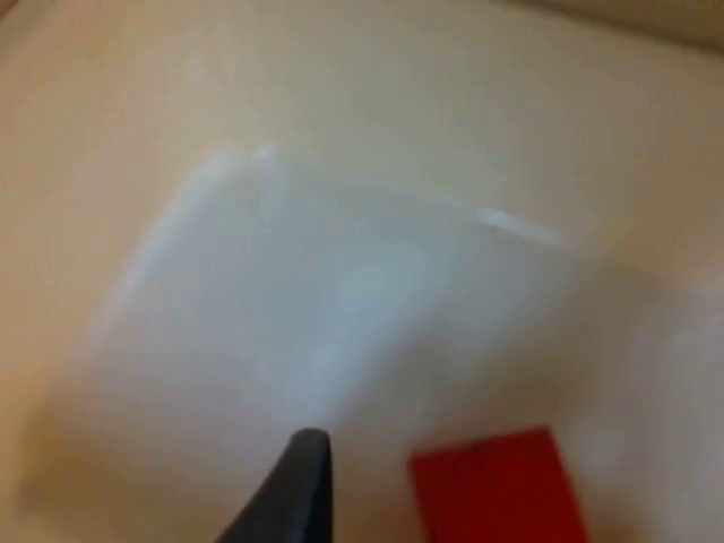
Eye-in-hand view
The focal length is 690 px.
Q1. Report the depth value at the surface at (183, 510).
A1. roughly 10.8 inches

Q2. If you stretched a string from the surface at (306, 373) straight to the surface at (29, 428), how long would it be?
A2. roughly 4.5 inches

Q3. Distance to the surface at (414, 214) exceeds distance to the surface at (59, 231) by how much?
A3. roughly 2.1 inches

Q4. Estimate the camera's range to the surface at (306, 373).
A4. roughly 11.8 inches

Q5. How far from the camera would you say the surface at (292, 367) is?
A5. roughly 11.8 inches

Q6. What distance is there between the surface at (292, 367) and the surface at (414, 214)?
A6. roughly 3.7 inches

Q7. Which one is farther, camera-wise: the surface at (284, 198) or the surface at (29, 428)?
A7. the surface at (284, 198)

